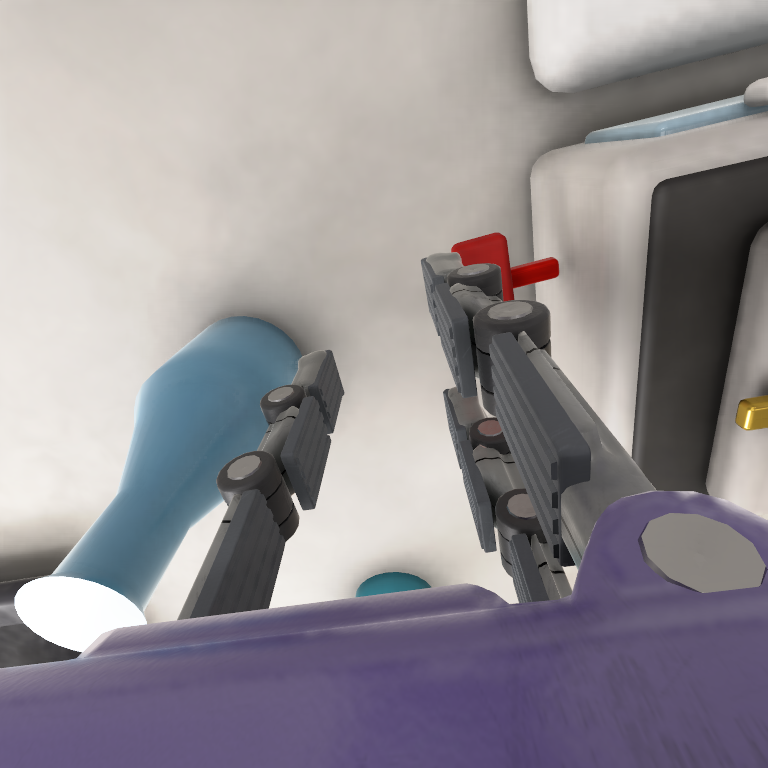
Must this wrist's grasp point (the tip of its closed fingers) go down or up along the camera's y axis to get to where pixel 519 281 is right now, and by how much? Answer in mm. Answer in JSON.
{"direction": "up", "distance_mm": 43}

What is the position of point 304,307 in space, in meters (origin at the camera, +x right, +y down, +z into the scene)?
(-0.046, -0.044, 0.239)

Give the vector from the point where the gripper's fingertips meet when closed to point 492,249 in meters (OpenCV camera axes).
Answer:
(0.040, -0.052, 0.010)

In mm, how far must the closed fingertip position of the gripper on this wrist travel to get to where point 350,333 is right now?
106

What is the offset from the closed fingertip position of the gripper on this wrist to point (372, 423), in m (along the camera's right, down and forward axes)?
(-0.009, 0.026, 0.130)

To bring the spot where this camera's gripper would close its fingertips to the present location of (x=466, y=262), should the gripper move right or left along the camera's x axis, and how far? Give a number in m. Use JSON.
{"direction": "right", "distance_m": 0.031}

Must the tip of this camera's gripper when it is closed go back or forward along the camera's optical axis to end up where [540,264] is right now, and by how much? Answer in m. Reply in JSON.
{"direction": "forward", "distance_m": 0.019}

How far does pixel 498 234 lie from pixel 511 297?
2.5cm

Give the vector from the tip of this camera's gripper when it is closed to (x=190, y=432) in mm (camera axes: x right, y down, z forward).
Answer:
(-77, 18, 16)

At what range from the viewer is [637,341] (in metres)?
0.145

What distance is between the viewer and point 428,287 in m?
0.135

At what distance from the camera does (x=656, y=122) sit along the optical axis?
13.4 centimetres

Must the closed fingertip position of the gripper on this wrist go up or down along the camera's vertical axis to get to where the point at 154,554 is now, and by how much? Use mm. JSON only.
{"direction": "down", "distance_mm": 53}

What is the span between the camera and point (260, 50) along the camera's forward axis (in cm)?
18.4

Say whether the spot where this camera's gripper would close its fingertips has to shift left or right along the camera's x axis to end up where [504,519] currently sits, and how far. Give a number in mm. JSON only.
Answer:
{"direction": "right", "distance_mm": 30}

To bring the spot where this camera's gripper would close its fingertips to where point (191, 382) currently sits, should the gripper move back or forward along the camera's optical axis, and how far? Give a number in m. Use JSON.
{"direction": "forward", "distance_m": 0.031}

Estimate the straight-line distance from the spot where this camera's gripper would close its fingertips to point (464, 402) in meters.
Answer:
0.032

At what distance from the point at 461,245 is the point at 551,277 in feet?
0.133

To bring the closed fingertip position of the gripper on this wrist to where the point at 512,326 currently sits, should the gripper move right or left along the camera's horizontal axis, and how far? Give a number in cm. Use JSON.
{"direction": "right", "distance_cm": 2.3}
